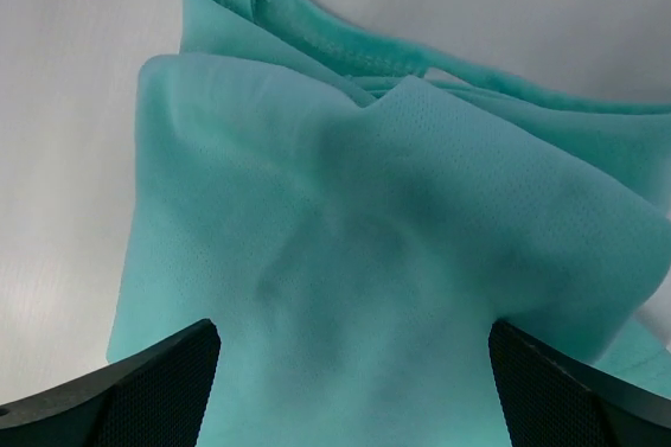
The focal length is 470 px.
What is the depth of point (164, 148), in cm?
15.5
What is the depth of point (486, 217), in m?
0.12
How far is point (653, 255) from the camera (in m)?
0.12
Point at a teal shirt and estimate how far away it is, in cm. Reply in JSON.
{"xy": [353, 209], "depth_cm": 14.2}
